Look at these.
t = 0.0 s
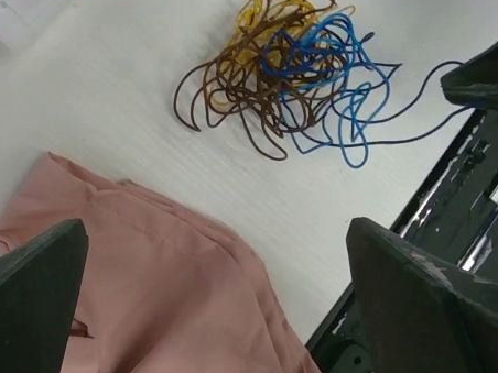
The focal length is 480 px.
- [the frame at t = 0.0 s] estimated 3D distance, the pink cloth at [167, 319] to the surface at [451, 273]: 0.235 m
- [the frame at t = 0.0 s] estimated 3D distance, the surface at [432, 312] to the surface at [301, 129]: 0.225 m
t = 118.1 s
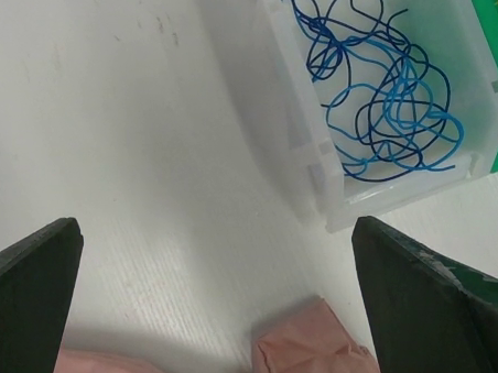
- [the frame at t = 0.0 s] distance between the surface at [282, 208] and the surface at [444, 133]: 0.142 m
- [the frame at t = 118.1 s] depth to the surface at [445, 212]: 0.368 m
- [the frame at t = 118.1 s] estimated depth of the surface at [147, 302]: 0.345 m
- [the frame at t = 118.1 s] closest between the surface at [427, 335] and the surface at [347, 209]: the surface at [427, 335]
